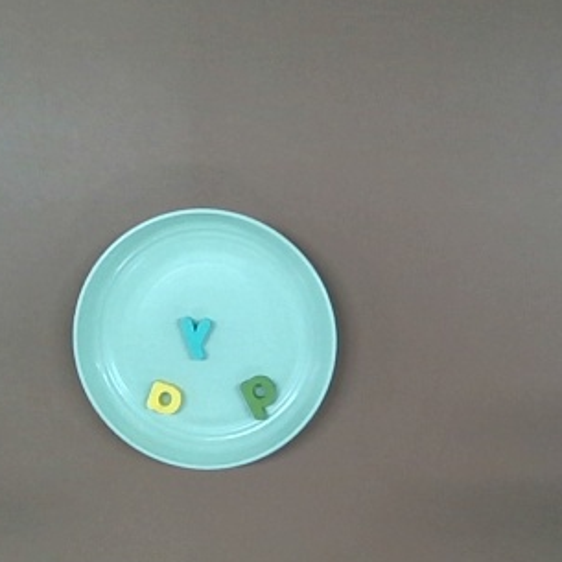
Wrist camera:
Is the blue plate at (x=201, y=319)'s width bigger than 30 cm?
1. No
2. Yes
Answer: 1.
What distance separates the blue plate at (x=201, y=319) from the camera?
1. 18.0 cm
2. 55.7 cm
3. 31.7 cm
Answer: 2.
